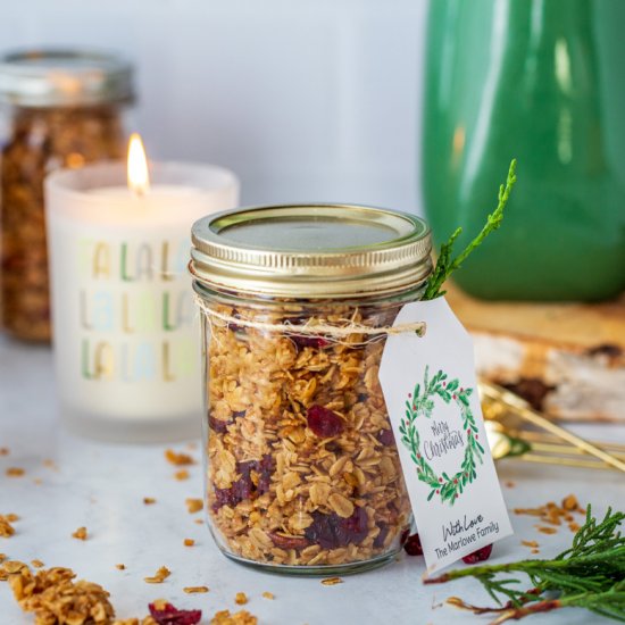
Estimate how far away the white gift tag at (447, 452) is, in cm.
77.5
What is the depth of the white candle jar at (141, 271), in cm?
90.1
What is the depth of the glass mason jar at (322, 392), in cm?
76.0
